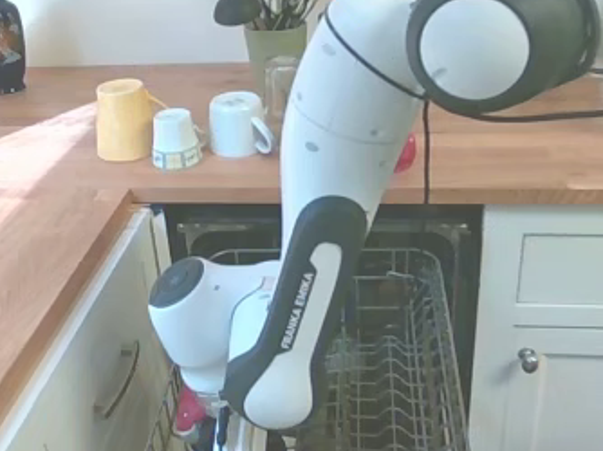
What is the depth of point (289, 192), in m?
0.624
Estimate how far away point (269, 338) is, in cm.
64.1
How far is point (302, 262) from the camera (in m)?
0.609
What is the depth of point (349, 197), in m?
0.603
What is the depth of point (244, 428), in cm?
79.0
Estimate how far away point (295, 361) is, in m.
0.646
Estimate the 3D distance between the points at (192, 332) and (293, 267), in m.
0.175
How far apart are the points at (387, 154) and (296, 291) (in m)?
0.141
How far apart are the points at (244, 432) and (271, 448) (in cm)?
16.0
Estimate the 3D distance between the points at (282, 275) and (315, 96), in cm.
15.9
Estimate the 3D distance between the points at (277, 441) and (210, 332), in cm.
26.5
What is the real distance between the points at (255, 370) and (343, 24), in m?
0.321
